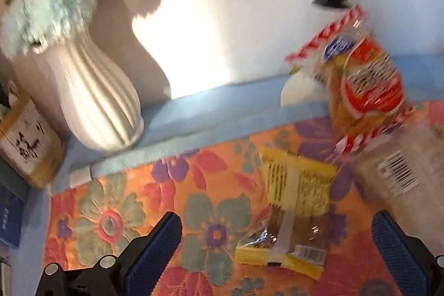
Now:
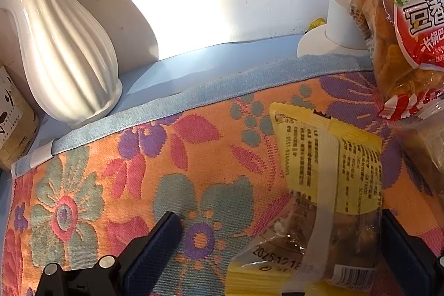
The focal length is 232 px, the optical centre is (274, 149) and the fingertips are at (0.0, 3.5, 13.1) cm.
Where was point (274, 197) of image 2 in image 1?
[263, 206]
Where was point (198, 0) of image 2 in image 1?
[202, 52]
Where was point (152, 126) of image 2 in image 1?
[177, 159]
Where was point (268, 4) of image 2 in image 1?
[258, 53]
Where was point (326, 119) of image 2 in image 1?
[294, 158]
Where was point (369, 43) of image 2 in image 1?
[328, 98]
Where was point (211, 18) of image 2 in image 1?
[213, 66]
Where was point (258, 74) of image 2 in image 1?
[252, 121]
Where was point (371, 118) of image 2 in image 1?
[330, 152]
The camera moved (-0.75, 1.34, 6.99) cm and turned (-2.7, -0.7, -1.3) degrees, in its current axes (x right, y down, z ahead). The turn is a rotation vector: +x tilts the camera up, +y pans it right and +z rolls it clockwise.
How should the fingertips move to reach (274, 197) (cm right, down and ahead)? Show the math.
In image 1: (263, 206)
Lens distortion: small
Without the rotation = (263, 206) rotated by (2.7, 0.7, 1.3) degrees = (265, 194)
Disparity in x = 265 - 274 = -9 px, too small to triangulate
Estimated depth ~ 11.8 cm
Right of the camera = (x - centre x) * depth / focal length = (274 - 274) * 11.8 / 232 = 0.0 cm
Down from the camera = (y - centre y) * depth / focal length = (197 - 149) * 11.8 / 232 = 2.4 cm
From the fingertips = (right, down, depth) - fingertips = (0.0, 2.4, 11.8) - (0.0, 3.5, 13.1) = (0.0, -1.1, -1.3) cm
Between the fingers? maybe
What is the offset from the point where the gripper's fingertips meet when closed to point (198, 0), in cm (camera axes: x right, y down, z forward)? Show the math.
In image 1: (202, 52)
Lens distortion: too large to triangulate
Estimated depth ~ 19.1 cm
Right of the camera ~ -7.7 cm
Down from the camera ~ -15.0 cm
From the fingertips = (right, down, depth) - fingertips = (-7.7, -15.0, 19.1) - (0.0, 3.5, 13.1) = (-7.7, -18.5, 6.0) cm
Between the fingers? no
